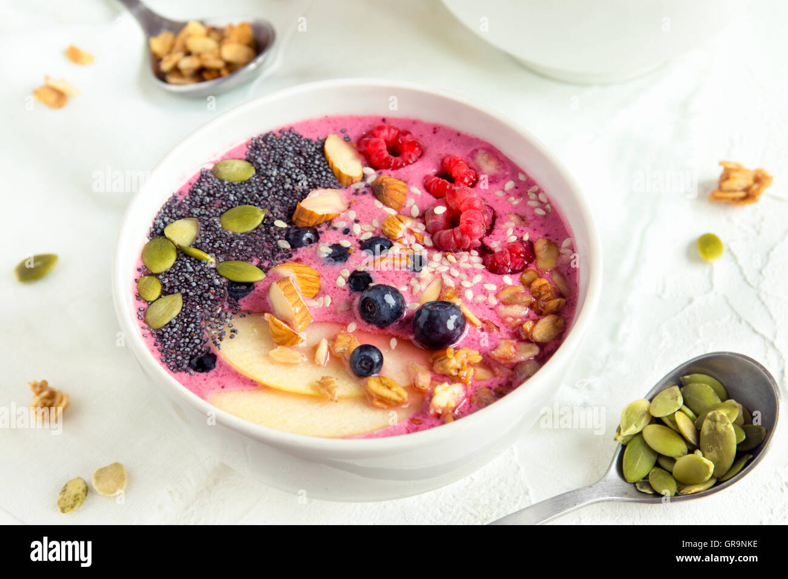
Prompt: Give the depth of the apple slice @ 310,371 relative to the camera. (Unit: centimetres) Just the number.
Response: 30.9

Prompt: How wide is the metal spoon @ 614,482, so I know how far to open the claw in centimetres? Just the number.
Response: 3.5

Prompt: I'm trying to tell which is farther from the camera, the white ceramic bowl @ 380,453 or the green pumpkin seed @ 717,441.
Response: green pumpkin seed

